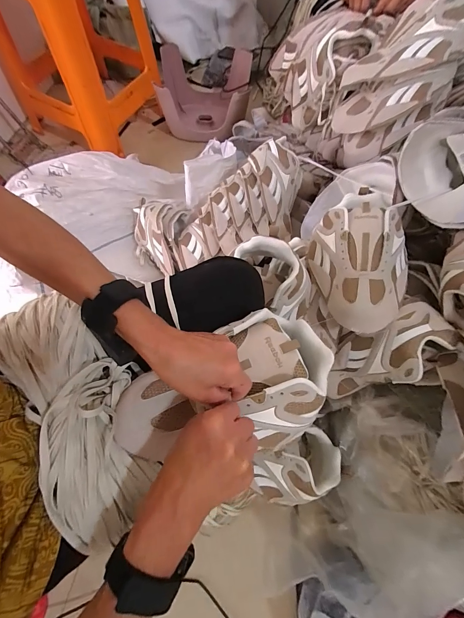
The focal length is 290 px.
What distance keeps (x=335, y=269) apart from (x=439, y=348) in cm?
20.8

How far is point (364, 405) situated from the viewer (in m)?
0.573

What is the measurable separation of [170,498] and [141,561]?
0.154ft

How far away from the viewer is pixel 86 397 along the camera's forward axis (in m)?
0.311

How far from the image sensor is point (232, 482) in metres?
0.247

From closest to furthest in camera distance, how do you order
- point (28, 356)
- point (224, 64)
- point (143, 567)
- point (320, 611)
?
point (143, 567), point (28, 356), point (320, 611), point (224, 64)

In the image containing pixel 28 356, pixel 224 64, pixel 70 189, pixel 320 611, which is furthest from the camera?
pixel 224 64

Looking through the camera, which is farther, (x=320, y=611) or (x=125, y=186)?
(x=125, y=186)

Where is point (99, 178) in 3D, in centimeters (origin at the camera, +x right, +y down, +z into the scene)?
(-33.1, -32.7, 70.0)

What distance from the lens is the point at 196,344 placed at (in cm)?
26.9

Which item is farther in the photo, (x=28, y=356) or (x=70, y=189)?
(x=70, y=189)

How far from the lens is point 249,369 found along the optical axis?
1.096 feet

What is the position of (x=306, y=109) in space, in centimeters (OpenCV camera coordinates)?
(17.9, -49.1, 70.3)

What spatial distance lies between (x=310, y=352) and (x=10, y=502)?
1.149 ft

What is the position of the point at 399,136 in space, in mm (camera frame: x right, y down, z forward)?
(370, -386, 650)

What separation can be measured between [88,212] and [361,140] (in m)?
0.655

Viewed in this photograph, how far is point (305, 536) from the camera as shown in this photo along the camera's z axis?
0.584m

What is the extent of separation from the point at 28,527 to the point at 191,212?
0.642 m

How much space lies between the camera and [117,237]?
701mm

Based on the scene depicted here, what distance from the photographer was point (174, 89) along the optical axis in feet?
3.350

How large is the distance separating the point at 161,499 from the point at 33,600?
0.179 meters

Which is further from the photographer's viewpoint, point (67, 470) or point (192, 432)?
point (67, 470)

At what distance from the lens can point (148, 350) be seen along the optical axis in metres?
0.249
